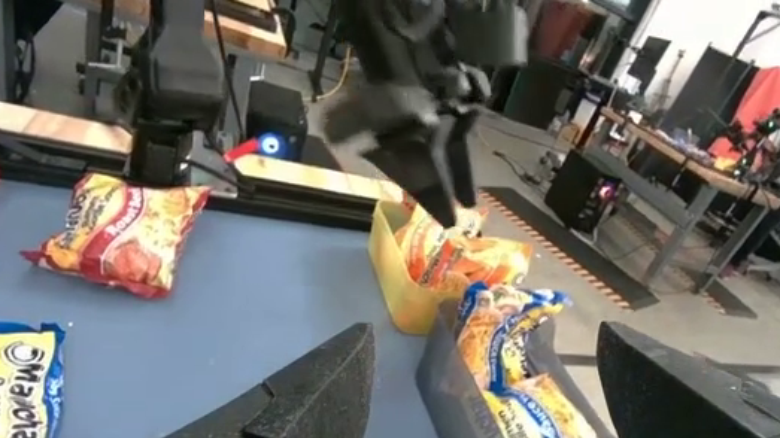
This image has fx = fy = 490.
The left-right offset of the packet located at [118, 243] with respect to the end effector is twenty-nine centimetres to the left.
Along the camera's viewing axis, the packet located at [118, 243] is forty centimetres out.
